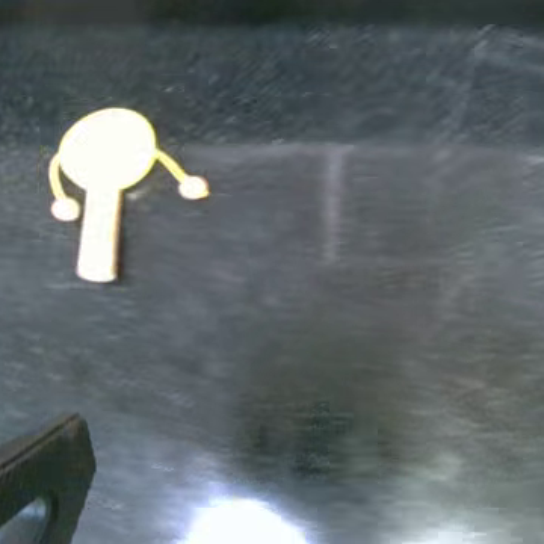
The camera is 0.25 m above the table.
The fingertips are 0.14 m off the table.
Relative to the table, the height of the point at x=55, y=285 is 0.00 m.
